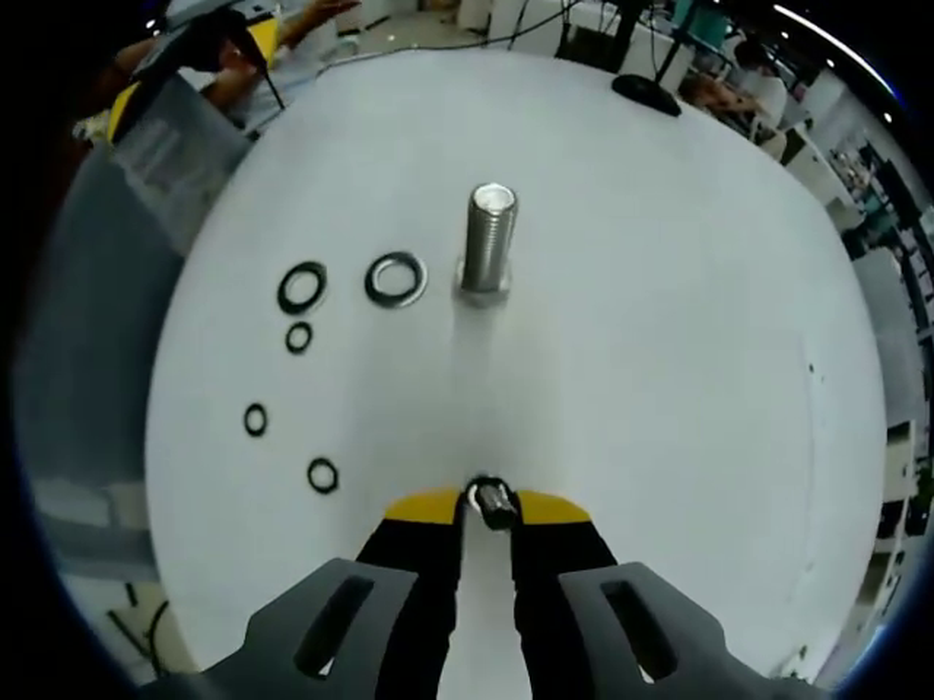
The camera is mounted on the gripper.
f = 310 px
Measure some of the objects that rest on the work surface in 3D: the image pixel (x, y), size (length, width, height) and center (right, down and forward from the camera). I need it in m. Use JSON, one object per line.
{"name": "silver metal bolt", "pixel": [483, 274], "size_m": [0.023, 0.022, 0.065], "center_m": [0.009, -0.040, 0.132]}

